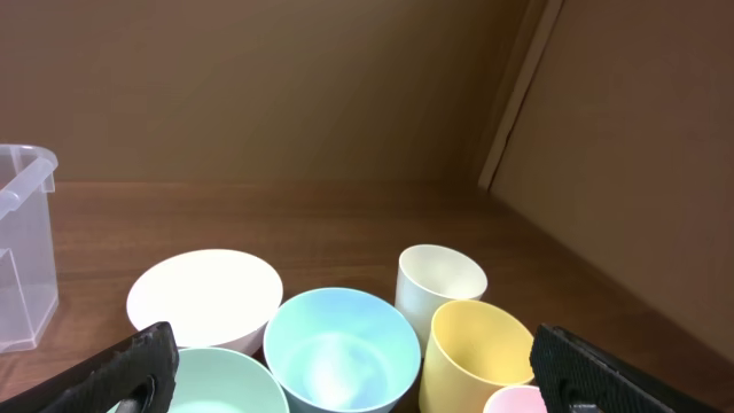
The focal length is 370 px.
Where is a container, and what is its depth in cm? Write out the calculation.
Pixel: (29, 290)
Endpoints: (29, 146), (29, 349)
Apparent span = 349 - 146 = 203 px
Physical span ≈ 15.8 cm
Distance from the camera = focal length · physical span / apparent span = 370 · 15.8 / 203 = 28.8 cm
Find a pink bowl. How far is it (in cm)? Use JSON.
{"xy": [510, 396], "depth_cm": 22.1}
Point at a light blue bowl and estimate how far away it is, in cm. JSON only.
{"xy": [342, 349], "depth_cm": 33.3}
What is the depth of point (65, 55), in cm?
46.2
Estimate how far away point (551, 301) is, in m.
0.456
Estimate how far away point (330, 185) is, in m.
0.663
